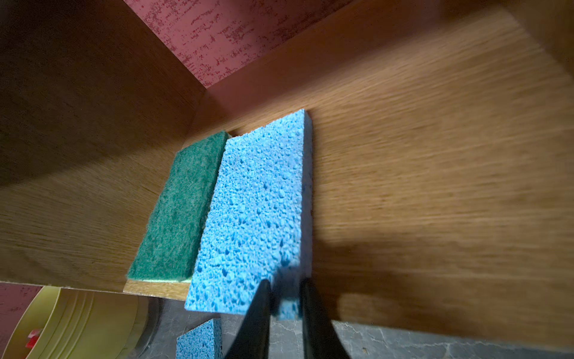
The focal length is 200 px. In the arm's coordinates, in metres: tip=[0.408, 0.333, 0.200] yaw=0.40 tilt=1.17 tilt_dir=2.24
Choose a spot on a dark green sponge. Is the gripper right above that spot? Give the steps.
Dark green sponge: pixel (183, 208)
Going straight down, the gripper lands at: (281, 290)
Gap right in the picture ≈ -0.081 m
Gap up in the picture ≈ 0.057 m
Picture right, in the arm's axes = (cos(yaw), sin(yaw)) = (cos(0.40), sin(0.40)) = (0.921, 0.389)
Picture up, in the arm's axes = (-sin(yaw), cos(yaw)) = (-0.389, 0.921)
Move = gap right · picture right + gap up · picture up = -0.081 · (0.921, 0.389) + 0.057 · (-0.389, 0.921) = (-0.097, 0.021) m
Target = tip + move = (0.408, 0.333) + (-0.097, 0.021) = (0.311, 0.354) m
Distance to move = √((-0.097)² + 0.021²) = 0.099 m
Lined up (within 0.02 m)? 0.099 ≥ 0.02, so no
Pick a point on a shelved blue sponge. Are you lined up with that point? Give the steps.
Shelved blue sponge: pixel (258, 202)
Going straight down, the gripper lands at: (281, 290)
Gap right in the picture ≈ -0.013 m
Gap up in the picture ≈ 0.044 m
Picture right, in the arm's axes = (cos(yaw), sin(yaw)) = (cos(0.40), sin(0.40)) = (0.921, 0.389)
Picture up, in the arm's axes = (-sin(yaw), cos(yaw)) = (-0.389, 0.921)
Move = gap right · picture right + gap up · picture up = -0.013 · (0.921, 0.389) + 0.044 · (-0.389, 0.921) = (-0.029, 0.035) m
Target = tip + move = (0.408, 0.333) + (-0.029, 0.035) = (0.379, 0.368) m
Distance to move = √((-0.029)² + 0.035²) = 0.045 m
Lined up (within 0.02 m)? 0.045 ≥ 0.02, so no
